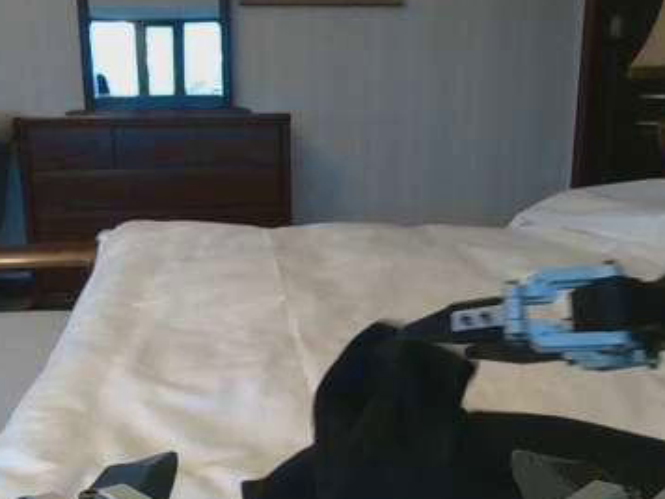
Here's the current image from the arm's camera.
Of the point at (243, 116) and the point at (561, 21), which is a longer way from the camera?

point at (561, 21)

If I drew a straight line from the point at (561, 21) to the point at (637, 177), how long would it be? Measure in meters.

0.89

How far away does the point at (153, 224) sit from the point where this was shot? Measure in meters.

1.72

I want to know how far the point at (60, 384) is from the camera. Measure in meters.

0.73

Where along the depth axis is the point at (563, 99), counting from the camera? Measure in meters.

3.95

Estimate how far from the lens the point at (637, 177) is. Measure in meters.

3.83

